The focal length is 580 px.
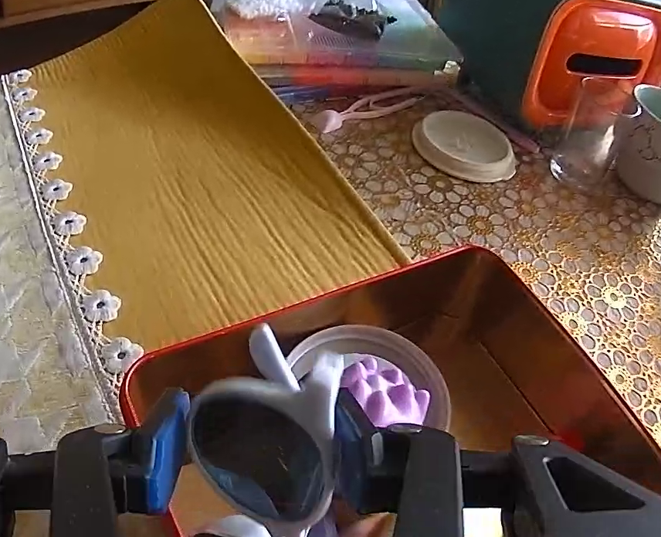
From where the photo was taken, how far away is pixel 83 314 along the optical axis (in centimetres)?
28.3

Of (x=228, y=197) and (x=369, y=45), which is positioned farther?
(x=369, y=45)

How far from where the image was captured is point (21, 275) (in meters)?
0.294

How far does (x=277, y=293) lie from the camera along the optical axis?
1.034ft

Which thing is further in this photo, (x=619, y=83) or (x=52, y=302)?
(x=619, y=83)

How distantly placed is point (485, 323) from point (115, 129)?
11.52 inches

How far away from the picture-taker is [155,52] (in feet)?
1.430

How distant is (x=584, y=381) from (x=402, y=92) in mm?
313

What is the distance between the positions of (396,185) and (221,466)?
0.290m

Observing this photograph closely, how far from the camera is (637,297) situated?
0.362m

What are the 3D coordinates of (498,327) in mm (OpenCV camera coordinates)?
(85, 30, 281)

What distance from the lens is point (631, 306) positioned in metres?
0.355

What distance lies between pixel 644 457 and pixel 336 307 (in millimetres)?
153

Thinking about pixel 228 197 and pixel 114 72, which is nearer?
pixel 228 197

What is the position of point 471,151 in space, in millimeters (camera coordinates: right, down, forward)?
(110, -89, 432)

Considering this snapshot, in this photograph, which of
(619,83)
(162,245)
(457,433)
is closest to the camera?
(457,433)

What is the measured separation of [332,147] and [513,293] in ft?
0.668

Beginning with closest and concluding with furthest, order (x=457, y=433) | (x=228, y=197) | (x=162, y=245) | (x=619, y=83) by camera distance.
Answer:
1. (x=457, y=433)
2. (x=162, y=245)
3. (x=228, y=197)
4. (x=619, y=83)

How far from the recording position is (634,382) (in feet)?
1.020

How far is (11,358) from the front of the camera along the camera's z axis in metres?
0.257

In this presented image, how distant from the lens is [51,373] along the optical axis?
0.257m

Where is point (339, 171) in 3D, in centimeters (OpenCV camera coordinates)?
(0.6, -6.4, 37.8)

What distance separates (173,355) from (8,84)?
1.184ft
